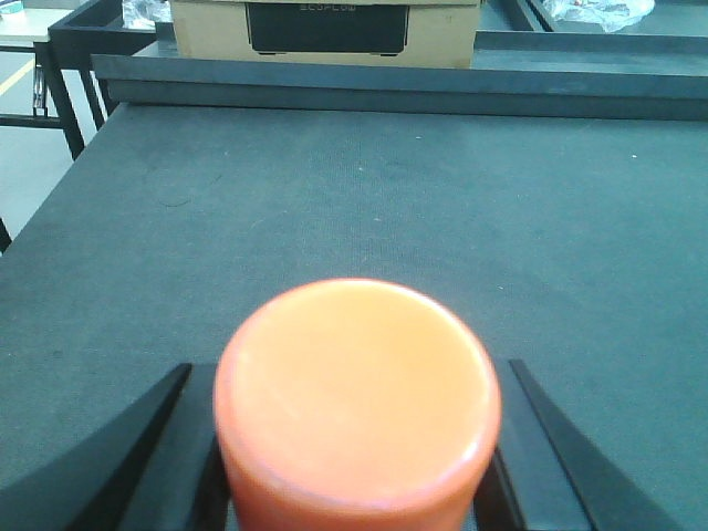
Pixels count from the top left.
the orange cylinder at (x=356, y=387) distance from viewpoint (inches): 3.3
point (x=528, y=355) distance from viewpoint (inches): 20.5
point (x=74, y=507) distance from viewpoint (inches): 2.9
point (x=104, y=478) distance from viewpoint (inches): 3.2
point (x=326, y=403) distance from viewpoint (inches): 3.2
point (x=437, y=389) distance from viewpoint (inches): 3.3
